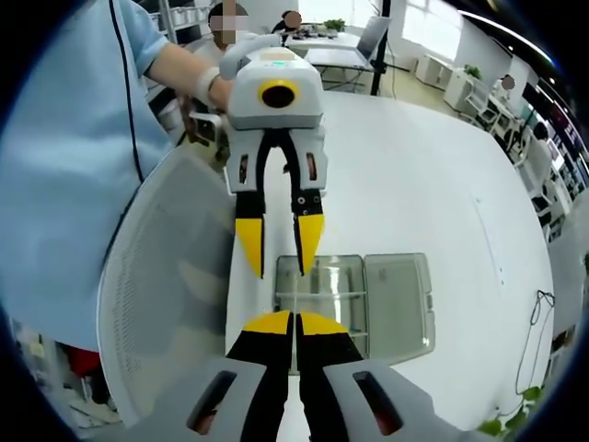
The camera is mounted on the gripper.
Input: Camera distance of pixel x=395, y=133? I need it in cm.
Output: 46.5 cm
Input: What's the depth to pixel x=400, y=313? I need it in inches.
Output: 9.2 in
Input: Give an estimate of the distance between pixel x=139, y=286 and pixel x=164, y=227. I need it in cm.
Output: 9.1 cm
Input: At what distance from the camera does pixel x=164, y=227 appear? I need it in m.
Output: 0.231 m
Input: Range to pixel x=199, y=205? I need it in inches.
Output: 11.2 in
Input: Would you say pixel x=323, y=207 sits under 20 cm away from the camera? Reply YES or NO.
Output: NO
